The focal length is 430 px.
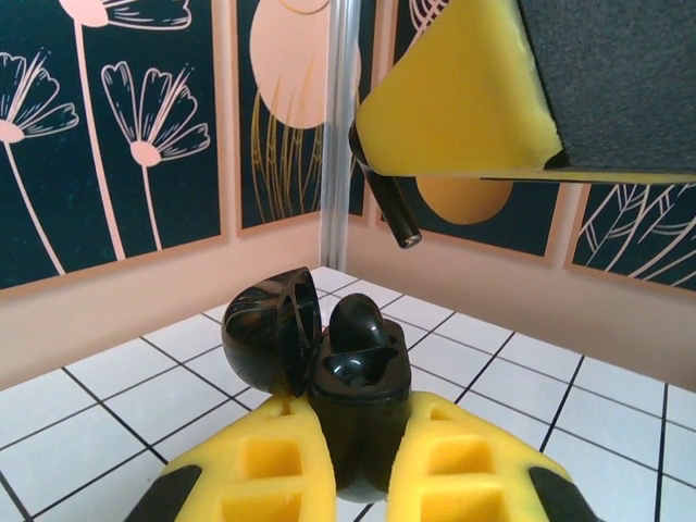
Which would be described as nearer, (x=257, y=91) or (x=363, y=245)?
(x=257, y=91)

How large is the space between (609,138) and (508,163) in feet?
0.05

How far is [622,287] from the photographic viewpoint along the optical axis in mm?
630

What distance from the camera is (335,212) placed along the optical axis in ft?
2.90

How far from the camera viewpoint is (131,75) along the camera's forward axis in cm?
51.8

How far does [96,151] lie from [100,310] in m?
0.20

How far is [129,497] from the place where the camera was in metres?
0.36

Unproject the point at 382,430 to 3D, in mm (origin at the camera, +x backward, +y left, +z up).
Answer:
(-79, -7, -31)

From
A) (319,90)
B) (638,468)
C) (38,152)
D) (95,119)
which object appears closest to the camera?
(638,468)

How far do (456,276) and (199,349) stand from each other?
1.498ft

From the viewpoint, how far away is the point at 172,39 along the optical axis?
0.55 metres

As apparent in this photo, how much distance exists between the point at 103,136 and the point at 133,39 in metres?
0.12

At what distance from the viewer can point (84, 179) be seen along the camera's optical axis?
504 millimetres

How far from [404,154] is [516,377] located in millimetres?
543

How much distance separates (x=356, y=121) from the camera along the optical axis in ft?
0.30

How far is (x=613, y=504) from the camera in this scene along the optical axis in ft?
1.25

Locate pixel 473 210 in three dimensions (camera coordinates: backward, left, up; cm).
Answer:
(-73.7, -21.9, 9.1)

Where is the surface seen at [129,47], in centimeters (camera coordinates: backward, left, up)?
(-50.9, 25.8, 25.8)

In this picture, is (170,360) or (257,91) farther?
(257,91)

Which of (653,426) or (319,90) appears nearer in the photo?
(653,426)

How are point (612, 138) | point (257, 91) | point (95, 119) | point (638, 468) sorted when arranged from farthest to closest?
point (257, 91), point (95, 119), point (638, 468), point (612, 138)

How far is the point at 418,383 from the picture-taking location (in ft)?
1.75

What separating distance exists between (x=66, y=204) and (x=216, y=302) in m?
0.28
